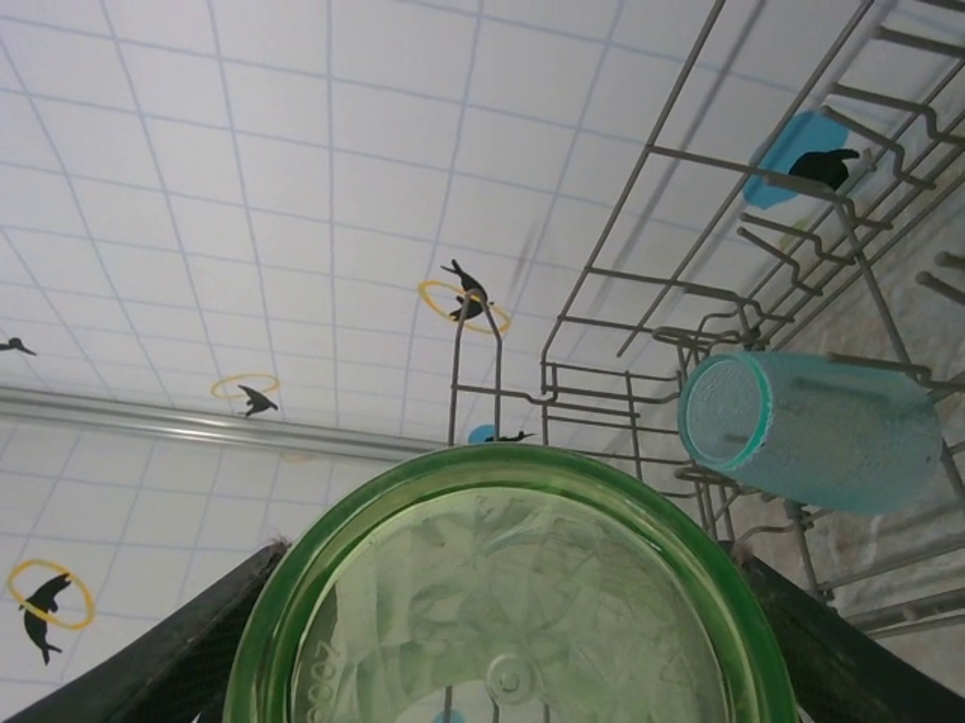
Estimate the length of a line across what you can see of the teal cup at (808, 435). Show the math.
True size ≈ 6.8 cm
Edges: (795, 501), (824, 358)
Size in the image = √((824 - 795)² + (501 - 358)²) = 146 px
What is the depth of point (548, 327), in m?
0.628
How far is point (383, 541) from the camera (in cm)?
8.6
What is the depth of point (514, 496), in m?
0.088
